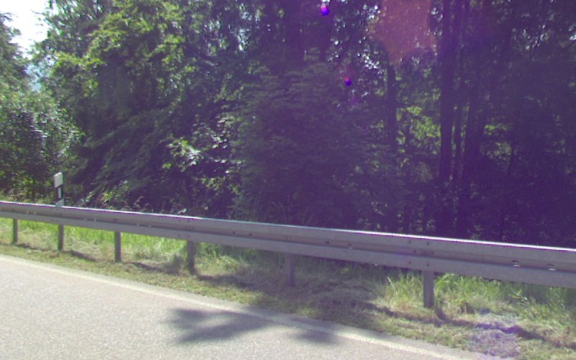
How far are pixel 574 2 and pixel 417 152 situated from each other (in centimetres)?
810

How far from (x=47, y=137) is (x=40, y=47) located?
28017mm

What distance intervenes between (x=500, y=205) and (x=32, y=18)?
65.9 m

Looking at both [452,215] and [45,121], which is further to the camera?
[45,121]

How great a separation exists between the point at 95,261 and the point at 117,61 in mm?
21677

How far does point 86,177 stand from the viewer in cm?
3188

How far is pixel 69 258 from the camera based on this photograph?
37.9ft

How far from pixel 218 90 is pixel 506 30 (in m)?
9.23

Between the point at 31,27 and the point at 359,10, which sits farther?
the point at 31,27

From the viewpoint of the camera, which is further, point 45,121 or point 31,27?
point 31,27

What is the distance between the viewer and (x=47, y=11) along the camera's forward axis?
75.2m

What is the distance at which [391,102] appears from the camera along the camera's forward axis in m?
23.0

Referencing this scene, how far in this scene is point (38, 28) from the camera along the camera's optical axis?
73.1 m

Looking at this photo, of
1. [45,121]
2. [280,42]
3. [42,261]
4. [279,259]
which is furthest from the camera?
[45,121]

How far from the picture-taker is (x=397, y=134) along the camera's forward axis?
22926 millimetres

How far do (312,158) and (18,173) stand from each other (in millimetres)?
26064

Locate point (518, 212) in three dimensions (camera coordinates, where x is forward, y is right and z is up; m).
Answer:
(20.76, 6.99, -0.95)

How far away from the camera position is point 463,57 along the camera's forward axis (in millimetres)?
25790

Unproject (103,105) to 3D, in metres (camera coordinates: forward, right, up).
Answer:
(31.11, -7.73, 3.12)

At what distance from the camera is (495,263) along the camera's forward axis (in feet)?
84.4

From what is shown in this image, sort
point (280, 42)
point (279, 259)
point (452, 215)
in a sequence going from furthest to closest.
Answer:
point (280, 42), point (452, 215), point (279, 259)

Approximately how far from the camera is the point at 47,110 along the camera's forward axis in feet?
125

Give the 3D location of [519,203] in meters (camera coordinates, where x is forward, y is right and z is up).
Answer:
(20.98, 7.09, -0.70)
